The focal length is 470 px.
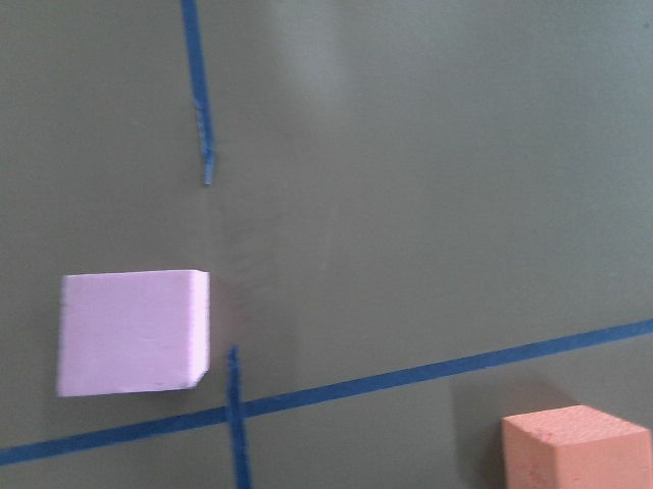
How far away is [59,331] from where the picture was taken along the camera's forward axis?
29.1 cm

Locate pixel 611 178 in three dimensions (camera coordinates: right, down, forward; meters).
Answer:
(0.210, -0.051, 0.349)

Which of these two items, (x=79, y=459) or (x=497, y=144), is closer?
(x=79, y=459)

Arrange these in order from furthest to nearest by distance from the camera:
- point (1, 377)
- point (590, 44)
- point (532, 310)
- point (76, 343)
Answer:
point (590, 44), point (532, 310), point (1, 377), point (76, 343)

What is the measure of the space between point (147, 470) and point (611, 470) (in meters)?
0.265

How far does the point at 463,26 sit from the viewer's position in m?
0.346

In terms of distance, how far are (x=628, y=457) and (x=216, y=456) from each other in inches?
9.24

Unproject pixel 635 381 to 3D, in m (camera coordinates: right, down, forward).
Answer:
(0.219, 0.096, 0.336)

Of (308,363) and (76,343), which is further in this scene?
(308,363)

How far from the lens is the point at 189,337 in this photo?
0.243 metres

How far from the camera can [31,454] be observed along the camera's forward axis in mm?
281

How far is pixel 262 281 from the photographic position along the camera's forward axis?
0.310m

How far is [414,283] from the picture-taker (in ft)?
1.057

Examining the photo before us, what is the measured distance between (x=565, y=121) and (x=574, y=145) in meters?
0.019

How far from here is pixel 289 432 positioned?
30.2 centimetres

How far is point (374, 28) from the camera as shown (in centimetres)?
33.7

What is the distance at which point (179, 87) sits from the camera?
31.5 centimetres

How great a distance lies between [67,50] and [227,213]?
5.82 inches

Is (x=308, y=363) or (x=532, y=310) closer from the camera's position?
(x=308, y=363)

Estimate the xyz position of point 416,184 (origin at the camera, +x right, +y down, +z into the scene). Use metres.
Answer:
(0.062, -0.043, 0.329)

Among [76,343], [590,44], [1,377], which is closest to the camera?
[76,343]

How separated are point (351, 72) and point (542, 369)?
24.5 centimetres

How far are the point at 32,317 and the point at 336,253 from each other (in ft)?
0.632
